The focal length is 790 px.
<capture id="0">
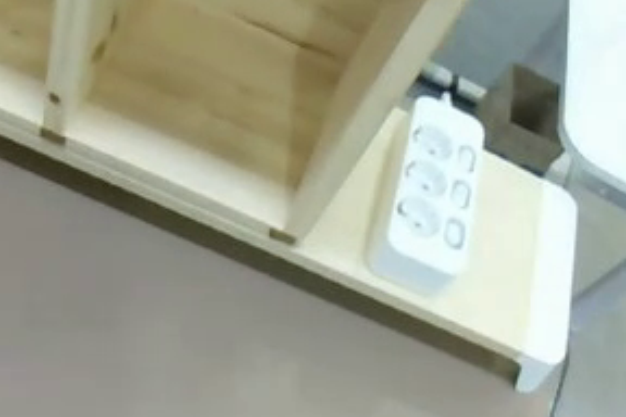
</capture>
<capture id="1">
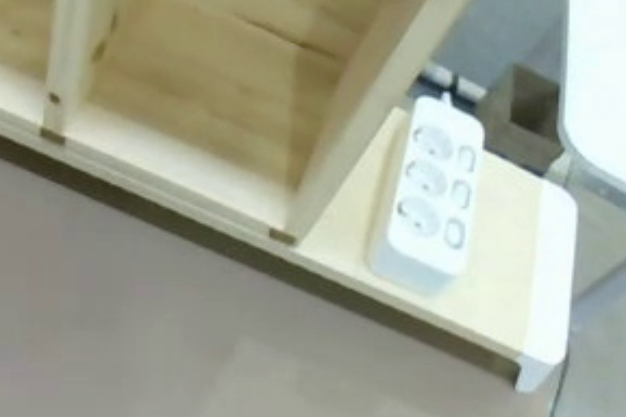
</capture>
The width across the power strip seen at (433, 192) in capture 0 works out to 7.6 centimetres.
